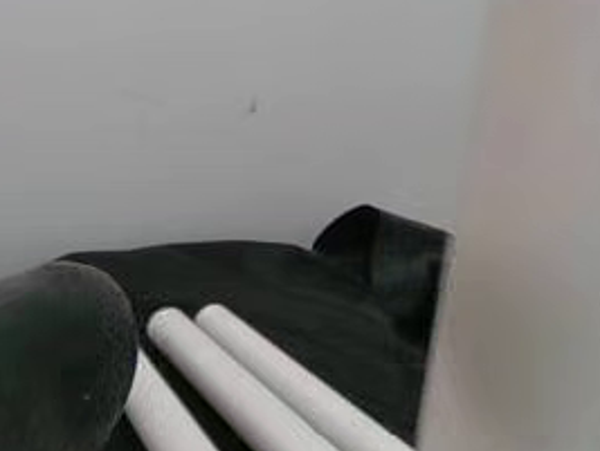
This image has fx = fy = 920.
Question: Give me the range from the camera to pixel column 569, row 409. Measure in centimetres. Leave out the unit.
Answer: 10.0

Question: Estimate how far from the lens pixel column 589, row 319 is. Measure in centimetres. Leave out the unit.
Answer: 9.8

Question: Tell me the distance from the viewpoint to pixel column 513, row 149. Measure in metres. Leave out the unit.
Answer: 0.098

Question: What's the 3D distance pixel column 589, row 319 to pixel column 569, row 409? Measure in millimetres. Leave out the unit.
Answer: 10

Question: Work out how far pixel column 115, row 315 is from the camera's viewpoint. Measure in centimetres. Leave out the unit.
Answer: 9.3

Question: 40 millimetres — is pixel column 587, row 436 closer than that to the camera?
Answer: no

